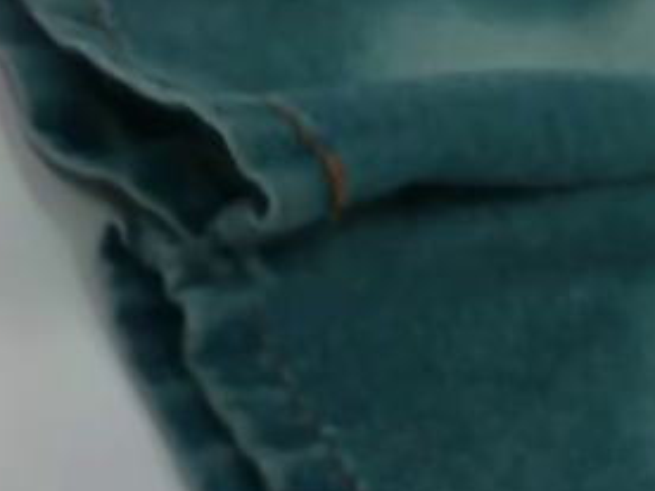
Report the point-to-point distance between the surface at 385,183 and the hems near 290,489.
Answer: Approx. 5.6 cm
Compute the depth of the surface at 371,131 in camera coordinates.
Answer: Approx. 25.3 cm
Straight-line distance, the surface at 323,328 to the surface at 402,224?
Answer: Approx. 2.8 cm
